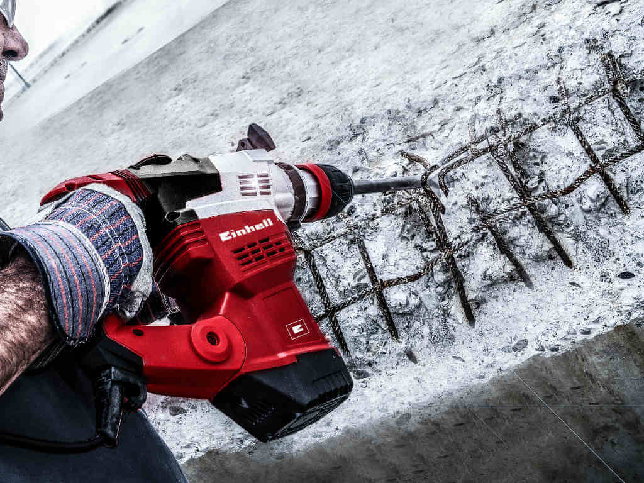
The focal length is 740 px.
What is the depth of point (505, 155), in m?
0.944
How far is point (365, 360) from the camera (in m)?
0.922
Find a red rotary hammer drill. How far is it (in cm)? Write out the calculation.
Pixel: (227, 289)
Edge pixels: (209, 400), (253, 124)
Span in pixels = sqrt((253 - 209)^2 + (400 - 124)^2) = 279 px
Physical span ≈ 27.0 cm
Depth = focal length * physical span / span in pixels = 740 * 27.0 / 279 = 71.6 cm
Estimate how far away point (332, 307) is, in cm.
93.9
